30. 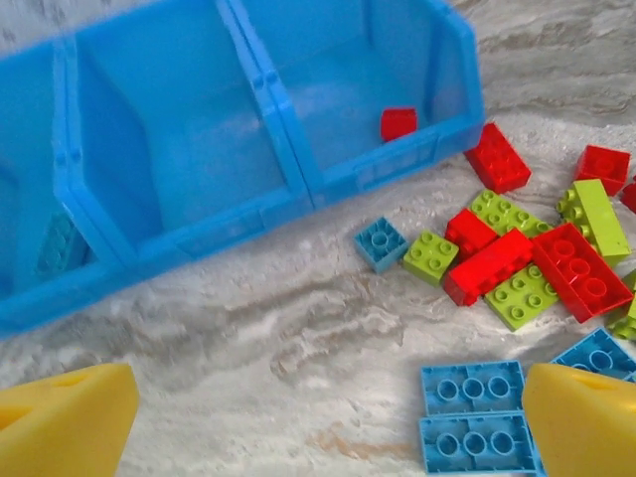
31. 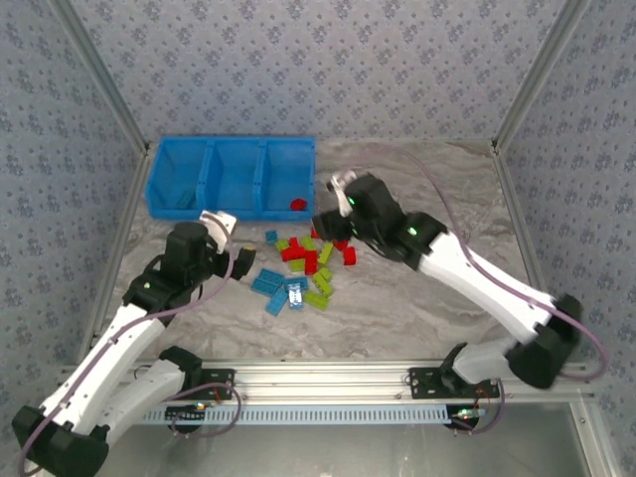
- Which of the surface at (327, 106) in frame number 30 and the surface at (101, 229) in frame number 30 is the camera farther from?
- The surface at (327, 106) in frame number 30.
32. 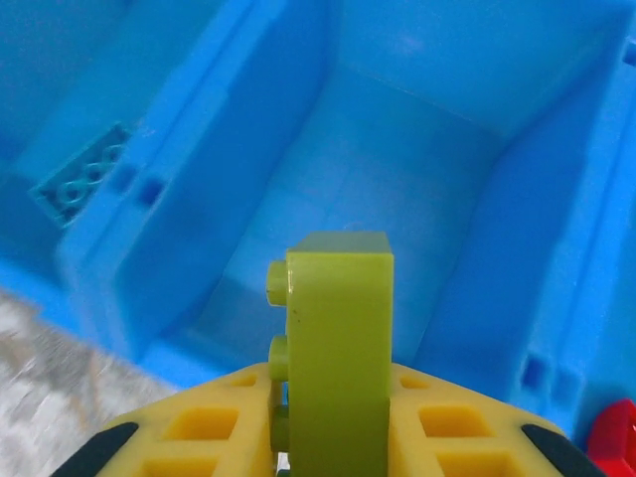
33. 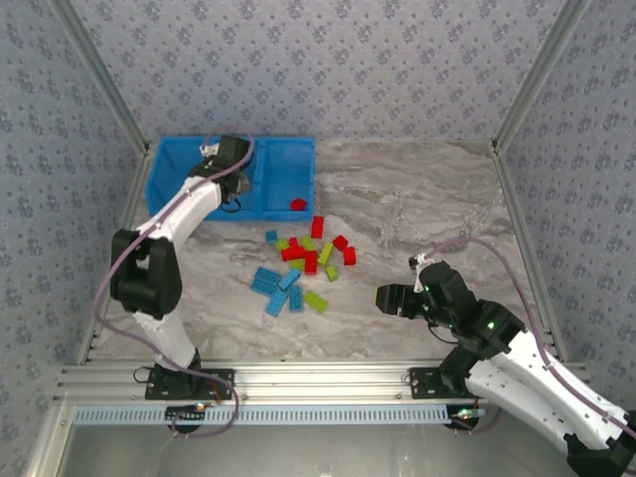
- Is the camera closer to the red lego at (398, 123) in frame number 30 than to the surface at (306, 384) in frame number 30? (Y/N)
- N.
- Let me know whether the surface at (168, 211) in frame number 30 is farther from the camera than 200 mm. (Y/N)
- Y.
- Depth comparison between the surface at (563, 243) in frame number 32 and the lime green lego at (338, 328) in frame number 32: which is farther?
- The surface at (563, 243) in frame number 32.
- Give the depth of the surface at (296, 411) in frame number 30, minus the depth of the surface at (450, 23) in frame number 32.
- 73 mm.
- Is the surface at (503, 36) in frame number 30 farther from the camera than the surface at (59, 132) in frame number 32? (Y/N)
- Y.
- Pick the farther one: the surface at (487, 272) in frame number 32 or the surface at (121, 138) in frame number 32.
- The surface at (121, 138) in frame number 32.
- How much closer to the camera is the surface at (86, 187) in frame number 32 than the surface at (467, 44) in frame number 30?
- 57 mm.
